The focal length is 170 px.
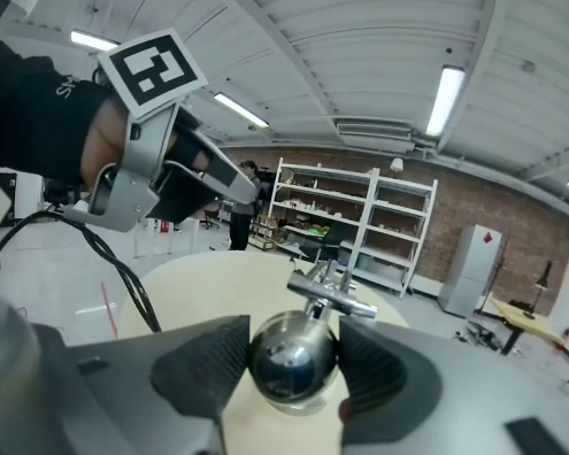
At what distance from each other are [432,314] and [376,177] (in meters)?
2.269

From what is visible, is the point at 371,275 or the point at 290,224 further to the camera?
the point at 290,224

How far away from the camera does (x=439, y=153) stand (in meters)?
2.279

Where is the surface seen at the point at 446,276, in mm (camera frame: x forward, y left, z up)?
(2324, -2876, -867)

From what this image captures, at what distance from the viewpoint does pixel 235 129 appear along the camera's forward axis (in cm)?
431.1

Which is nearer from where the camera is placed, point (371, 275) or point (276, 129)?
point (371, 275)

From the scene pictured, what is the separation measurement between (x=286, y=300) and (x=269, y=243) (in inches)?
117.80

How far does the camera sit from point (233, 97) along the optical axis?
8.826 ft

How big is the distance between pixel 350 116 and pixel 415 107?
3.142 ft

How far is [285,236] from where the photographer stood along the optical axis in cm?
382.6

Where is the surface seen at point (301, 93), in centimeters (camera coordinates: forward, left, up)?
(228.4, -24.4, 205.6)

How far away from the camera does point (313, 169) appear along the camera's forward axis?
3101mm

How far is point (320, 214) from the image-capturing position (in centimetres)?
305.6

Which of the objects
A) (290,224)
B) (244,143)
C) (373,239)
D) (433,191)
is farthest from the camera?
(244,143)

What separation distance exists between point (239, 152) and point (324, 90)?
3405 mm

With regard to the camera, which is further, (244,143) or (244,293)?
(244,143)

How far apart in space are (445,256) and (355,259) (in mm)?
1704

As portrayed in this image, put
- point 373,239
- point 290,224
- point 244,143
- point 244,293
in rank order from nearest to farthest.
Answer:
point 244,293 < point 373,239 < point 290,224 < point 244,143

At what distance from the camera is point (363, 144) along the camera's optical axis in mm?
2878

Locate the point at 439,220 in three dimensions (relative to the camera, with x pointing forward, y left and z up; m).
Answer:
(2.428, -2.727, 0.143)

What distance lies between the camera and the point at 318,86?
2001 millimetres

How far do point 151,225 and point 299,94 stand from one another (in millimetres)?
2668

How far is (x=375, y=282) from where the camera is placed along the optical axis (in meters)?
2.568
